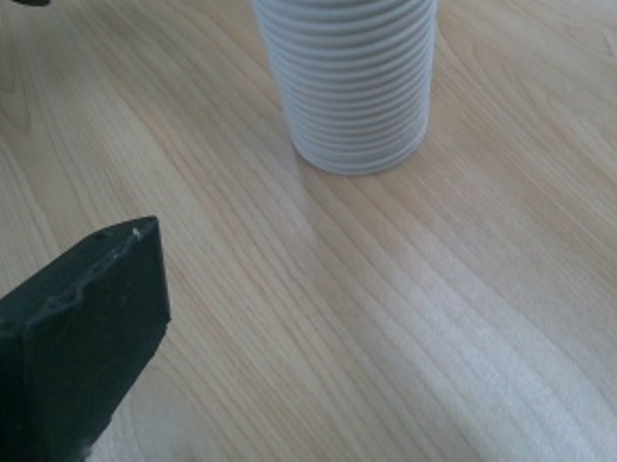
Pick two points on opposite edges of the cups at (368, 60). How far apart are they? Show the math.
True span: about 6.8 cm
Opposite edges: (269, 60), (433, 60)
Apparent span = 433 - 269 = 164 px
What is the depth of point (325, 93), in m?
0.185
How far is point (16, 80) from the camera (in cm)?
29.4
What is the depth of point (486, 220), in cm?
21.1
